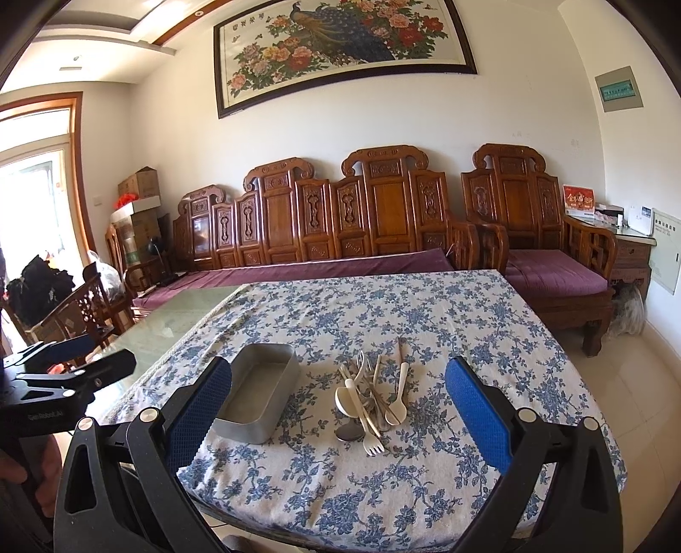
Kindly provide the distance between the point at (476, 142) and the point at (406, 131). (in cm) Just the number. 45
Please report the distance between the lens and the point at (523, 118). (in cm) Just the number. 109
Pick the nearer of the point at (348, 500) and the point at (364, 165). point at (348, 500)
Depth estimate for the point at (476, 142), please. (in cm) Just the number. 126
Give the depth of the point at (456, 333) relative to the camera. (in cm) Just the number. 54
